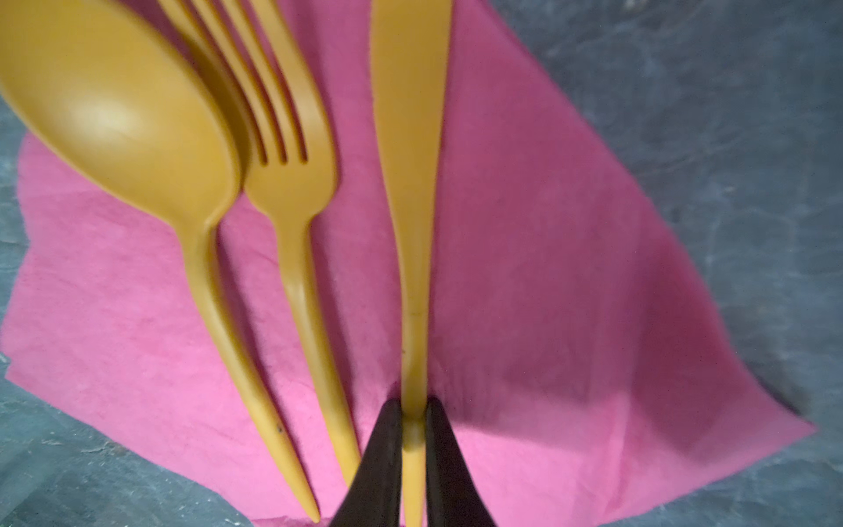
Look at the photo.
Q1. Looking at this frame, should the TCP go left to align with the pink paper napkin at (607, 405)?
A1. nope

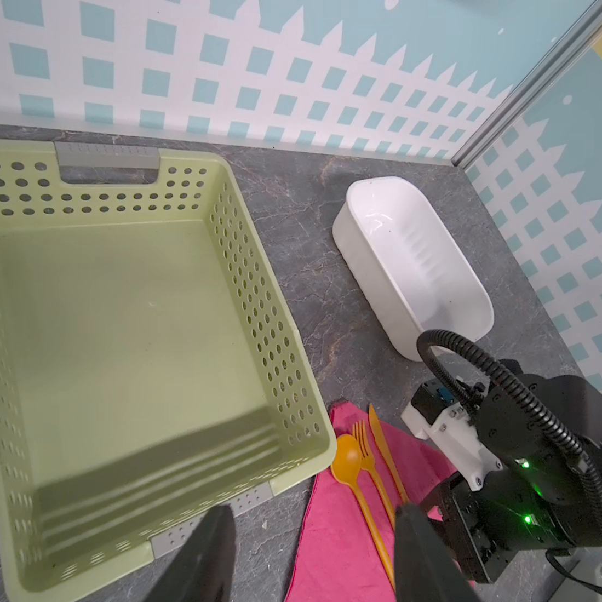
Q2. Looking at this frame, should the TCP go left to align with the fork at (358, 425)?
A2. nope

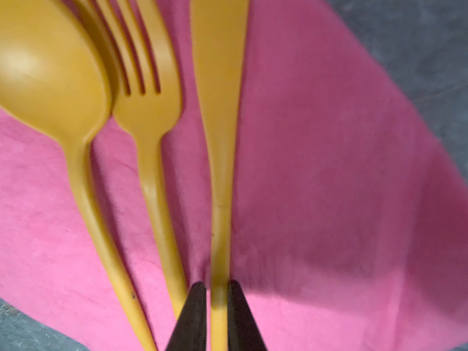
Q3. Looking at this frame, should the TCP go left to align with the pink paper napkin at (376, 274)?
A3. nope

